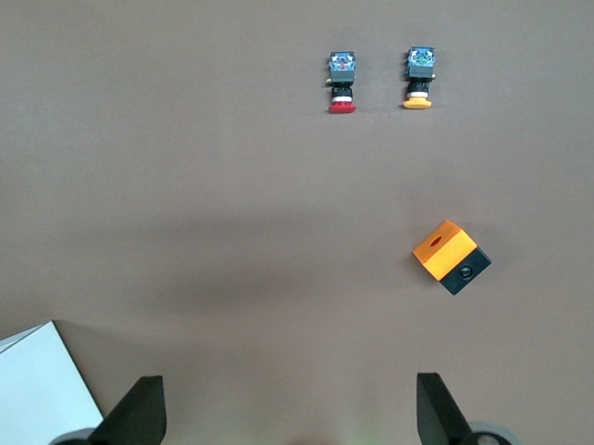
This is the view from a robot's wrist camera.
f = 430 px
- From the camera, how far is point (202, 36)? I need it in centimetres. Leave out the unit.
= 61.1
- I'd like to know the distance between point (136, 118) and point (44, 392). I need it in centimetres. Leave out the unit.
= 42.2
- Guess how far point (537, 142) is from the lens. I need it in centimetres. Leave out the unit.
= 60.4
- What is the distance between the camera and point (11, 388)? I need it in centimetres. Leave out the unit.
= 58.9
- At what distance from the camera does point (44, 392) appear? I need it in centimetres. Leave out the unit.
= 63.9
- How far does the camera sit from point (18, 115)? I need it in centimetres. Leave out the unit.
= 65.1
